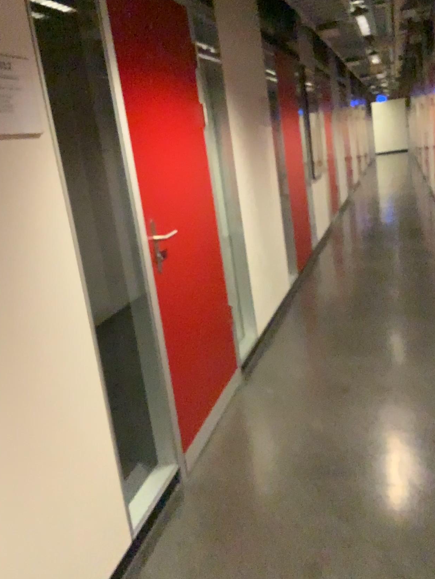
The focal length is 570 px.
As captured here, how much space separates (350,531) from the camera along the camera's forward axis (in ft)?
6.69

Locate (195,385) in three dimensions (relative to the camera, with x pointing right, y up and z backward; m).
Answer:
(-0.10, -0.46, -2.72)

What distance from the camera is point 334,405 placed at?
2950 millimetres

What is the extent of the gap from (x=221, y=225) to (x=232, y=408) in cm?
107

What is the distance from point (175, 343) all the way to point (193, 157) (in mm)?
986

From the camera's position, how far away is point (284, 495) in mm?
2290

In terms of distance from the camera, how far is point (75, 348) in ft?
5.69

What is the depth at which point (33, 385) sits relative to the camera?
153cm

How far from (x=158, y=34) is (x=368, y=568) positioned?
228cm

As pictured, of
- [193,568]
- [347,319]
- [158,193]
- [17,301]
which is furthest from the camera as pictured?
[347,319]

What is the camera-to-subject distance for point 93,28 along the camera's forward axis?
2.03 metres

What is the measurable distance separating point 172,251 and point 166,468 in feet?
3.16

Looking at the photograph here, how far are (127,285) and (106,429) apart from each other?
2.08 ft

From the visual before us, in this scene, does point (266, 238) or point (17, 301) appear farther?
point (266, 238)

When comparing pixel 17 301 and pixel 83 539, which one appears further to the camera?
pixel 83 539

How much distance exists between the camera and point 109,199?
7.16 feet

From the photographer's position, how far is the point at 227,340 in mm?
3245

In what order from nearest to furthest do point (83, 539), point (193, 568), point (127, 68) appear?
point (83, 539) → point (193, 568) → point (127, 68)

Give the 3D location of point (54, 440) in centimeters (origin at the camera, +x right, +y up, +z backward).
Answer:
(-46, -43, -162)

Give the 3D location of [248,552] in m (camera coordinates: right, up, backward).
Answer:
(0.11, -0.92, -2.01)

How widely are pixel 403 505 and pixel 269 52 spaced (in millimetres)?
3742

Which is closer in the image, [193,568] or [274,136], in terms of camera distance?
[193,568]

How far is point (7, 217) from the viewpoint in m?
1.47
